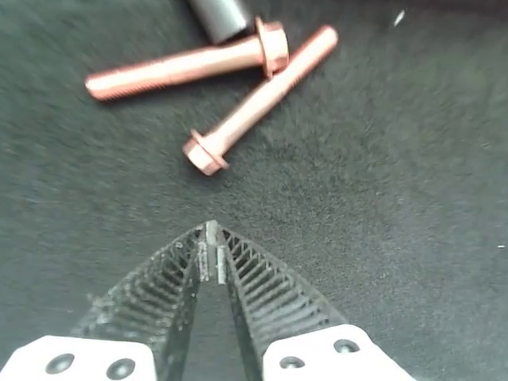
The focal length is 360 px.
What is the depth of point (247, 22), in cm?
13.3
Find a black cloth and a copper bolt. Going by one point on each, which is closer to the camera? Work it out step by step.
Black cloth: at (369, 182), depth ≈ 16.7 cm
Copper bolt: at (265, 49), depth ≈ 13.7 cm
Compare the depths: 13.7 < 16.7
Closer to the camera: copper bolt
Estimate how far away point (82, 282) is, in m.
0.166
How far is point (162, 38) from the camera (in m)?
0.143
